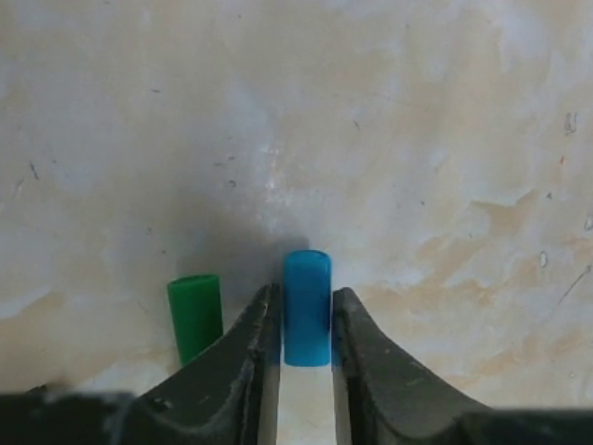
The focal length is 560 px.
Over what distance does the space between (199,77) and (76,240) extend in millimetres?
48

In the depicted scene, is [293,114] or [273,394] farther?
[293,114]

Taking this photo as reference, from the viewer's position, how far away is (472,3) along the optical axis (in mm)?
157

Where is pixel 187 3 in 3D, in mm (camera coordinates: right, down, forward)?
(-25, -49, 126)

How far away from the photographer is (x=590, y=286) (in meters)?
0.208

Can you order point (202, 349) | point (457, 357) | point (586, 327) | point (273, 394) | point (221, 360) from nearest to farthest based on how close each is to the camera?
1. point (221, 360)
2. point (273, 394)
3. point (202, 349)
4. point (457, 357)
5. point (586, 327)

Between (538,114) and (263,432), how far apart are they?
5.40 inches

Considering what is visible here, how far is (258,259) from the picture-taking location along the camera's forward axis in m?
0.149

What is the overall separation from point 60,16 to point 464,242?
12.9 cm

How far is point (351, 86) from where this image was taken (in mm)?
148

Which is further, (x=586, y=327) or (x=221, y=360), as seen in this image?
(x=586, y=327)

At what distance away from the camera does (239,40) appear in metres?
0.133

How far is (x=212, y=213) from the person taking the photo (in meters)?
0.141

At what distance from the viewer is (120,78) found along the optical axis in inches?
4.91

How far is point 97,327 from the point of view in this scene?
0.446ft

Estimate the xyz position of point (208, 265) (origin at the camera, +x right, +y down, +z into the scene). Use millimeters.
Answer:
(-23, 11, 144)

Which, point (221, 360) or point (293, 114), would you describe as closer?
point (221, 360)

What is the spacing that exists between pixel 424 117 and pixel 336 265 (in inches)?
1.94

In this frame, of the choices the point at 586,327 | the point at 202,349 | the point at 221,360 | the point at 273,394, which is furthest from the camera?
the point at 586,327

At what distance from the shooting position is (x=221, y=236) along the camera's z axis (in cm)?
14.3

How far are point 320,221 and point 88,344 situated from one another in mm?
68

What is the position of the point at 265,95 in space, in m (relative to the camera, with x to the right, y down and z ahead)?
(-0.008, -0.031, 0.139)

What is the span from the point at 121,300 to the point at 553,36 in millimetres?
149
